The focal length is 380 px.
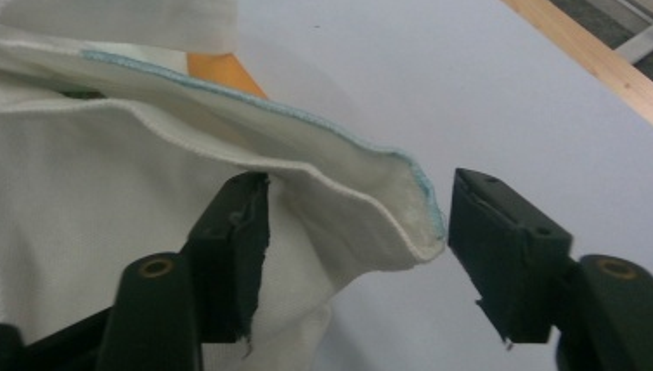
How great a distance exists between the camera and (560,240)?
0.222ft

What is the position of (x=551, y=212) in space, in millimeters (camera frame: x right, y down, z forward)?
(124, 15, 205)

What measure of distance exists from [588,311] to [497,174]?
165 millimetres

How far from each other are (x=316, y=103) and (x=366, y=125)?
3.3 centimetres

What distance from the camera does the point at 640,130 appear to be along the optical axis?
0.760ft

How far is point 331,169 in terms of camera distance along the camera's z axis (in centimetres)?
9.0

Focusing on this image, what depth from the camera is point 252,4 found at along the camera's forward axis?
10.00 inches

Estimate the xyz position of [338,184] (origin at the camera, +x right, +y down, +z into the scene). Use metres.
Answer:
(0.003, 0.000, 0.082)

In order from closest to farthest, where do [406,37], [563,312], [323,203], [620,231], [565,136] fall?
[563,312]
[323,203]
[620,231]
[565,136]
[406,37]

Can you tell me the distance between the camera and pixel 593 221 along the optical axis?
0.204 metres

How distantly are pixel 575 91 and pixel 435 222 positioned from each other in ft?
0.729

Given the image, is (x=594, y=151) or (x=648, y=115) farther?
(x=648, y=115)

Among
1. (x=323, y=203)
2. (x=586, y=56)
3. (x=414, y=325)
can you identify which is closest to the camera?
(x=323, y=203)

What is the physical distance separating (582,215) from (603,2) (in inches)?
56.69

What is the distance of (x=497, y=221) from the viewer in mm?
77

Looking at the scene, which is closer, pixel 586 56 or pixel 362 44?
pixel 362 44

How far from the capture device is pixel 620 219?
0.206 meters

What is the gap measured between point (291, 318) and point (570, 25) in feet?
1.053

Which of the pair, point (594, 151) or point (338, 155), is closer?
point (338, 155)

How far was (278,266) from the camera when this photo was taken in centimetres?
10.1

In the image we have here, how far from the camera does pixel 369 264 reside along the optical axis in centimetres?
9.5

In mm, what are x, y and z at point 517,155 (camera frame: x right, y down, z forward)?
(112, -18, 219)

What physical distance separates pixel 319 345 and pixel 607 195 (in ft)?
0.591
